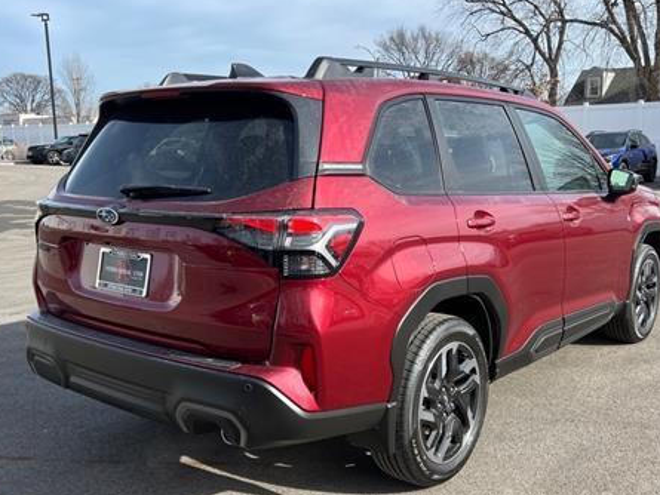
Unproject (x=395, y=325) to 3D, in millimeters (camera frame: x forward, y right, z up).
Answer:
(3062, 267, -318)

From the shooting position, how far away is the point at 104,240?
3.35 meters

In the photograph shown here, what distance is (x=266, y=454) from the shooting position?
391cm

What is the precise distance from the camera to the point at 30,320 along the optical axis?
12.3 feet

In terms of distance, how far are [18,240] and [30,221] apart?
309 cm

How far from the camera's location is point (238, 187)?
2955mm

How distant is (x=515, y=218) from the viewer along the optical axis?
381 centimetres

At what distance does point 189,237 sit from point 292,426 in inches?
32.7

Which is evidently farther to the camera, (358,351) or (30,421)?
(30,421)

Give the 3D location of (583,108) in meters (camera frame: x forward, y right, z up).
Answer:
(31.91, 10.77, 5.88)

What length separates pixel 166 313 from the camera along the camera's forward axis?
10.1 feet

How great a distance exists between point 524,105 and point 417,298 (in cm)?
178

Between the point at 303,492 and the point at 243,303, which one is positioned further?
the point at 303,492

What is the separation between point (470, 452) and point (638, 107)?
2970cm

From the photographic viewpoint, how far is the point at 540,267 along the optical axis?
4027 mm

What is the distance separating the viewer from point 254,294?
2835mm

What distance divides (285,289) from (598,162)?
303 cm

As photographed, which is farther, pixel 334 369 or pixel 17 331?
pixel 17 331

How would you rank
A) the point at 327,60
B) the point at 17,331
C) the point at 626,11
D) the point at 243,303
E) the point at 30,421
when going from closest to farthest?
the point at 243,303 < the point at 327,60 < the point at 30,421 < the point at 17,331 < the point at 626,11

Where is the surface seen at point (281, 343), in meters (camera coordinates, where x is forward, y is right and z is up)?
(2.80, -0.18, -0.36)

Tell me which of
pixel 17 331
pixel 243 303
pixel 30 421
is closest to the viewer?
pixel 243 303

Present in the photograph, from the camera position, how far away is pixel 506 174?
13.0ft

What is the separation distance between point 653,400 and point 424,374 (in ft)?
6.53
